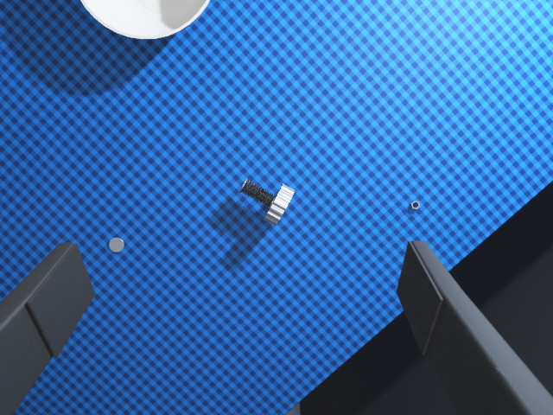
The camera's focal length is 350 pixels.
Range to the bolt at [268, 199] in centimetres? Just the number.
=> 40.3
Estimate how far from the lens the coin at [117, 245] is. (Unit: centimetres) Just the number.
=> 43.9
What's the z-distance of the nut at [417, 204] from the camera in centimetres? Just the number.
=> 43.0
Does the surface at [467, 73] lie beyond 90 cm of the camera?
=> No.
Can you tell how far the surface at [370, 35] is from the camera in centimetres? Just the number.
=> 41.3
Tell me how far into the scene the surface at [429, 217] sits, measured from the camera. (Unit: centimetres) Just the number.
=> 43.5
